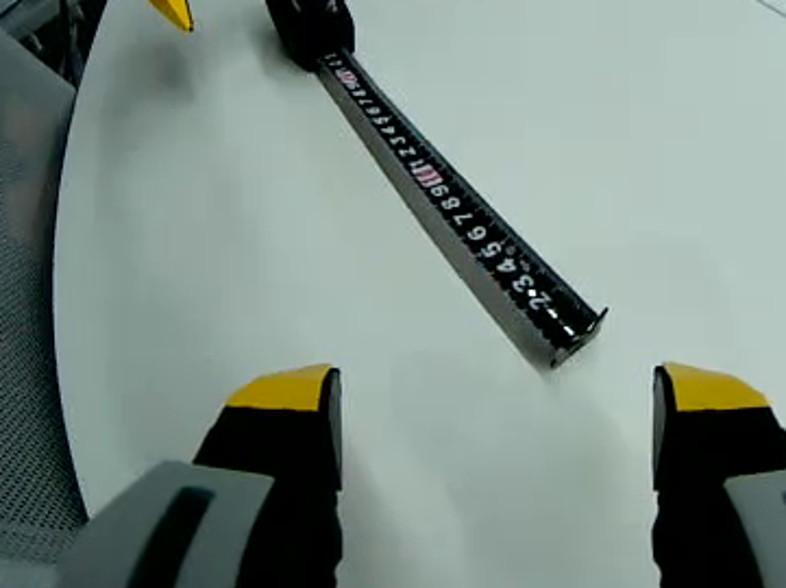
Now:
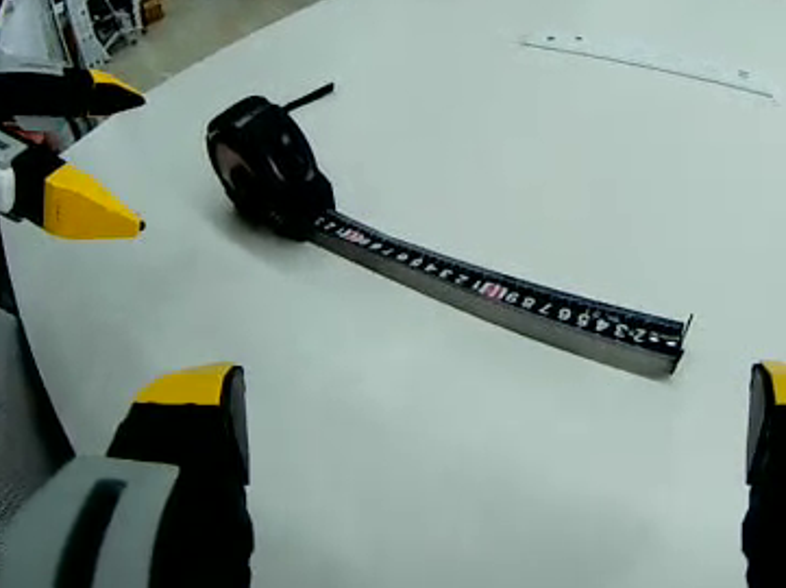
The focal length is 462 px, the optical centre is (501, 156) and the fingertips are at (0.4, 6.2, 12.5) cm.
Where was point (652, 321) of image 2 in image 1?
[563, 292]
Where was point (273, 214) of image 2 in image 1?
[288, 38]
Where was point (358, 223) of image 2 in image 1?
[360, 67]
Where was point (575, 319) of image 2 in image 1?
[484, 244]
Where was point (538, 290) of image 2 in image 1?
[471, 196]
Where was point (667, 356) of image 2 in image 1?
[551, 344]
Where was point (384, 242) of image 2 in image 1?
[369, 91]
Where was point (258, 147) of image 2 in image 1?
out of view
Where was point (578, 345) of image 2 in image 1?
[471, 275]
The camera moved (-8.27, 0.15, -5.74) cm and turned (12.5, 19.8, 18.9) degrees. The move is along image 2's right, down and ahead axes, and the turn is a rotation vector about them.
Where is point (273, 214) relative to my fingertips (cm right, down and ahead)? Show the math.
Match in image 1: (288, 38)
Lens distortion: large, but it mostly cancels out here
With the camera's turn undone = (288, 38) rotated by (-12.5, -19.8, -18.9) degrees = (36, 248)
Disparity in x = 36 − 273 = -237 px
Pixels from centre = 36 − 501 = -465 px
Depth = (focal length × move right − pixels from centre × move ahead) ÷ disparity = (462 × (-8.27) − (-465) × (-5.74)) ÷ (-237) = (-3820.74 − 2669.1) ÷ (-237) = -6489.84 ÷ (-237) = 27.4 cm
Right of the camera ≈ -14.9 cm
Down from the camera ≈ 3.8 cm
Offset = (right, down, depth) − fingertips = (-14.9, 3.8, 27.4) − (0.4, 6.2, 12.5) = (-15.3, -2.4, 14.9) cm
Between the fingers? no
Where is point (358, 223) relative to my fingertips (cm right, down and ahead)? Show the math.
Match in image 1: (360, 67)
Lens distortion: small
With the camera's turn undone = (360, 67) rotated by (-12.5, -19.8, -18.9) degrees = (151, 250)
Disparity in x = 151 − 358 = -207 px
Pixels from centre = 151 − 501 = -350 px
Depth = (focal length × move right − pixels from centre × move ahead) ÷ disparity = (462 × (-8.27) − (-350) × (-5.74)) ÷ (-207) = (-3820.74 − 2009) ÷ (-207) = -5829.74 ÷ (-207) = 28.2 cm
Right of the camera ≈ -9.1 cm
Down from the camera ≈ 4.2 cm
Offset = (right, down, depth) − fingertips = (-9.1, 4.2, 28.2) − (0.4, 6.2, 12.5) = (-9.5, -2.0, 15.7) cm
Between the fingers? no
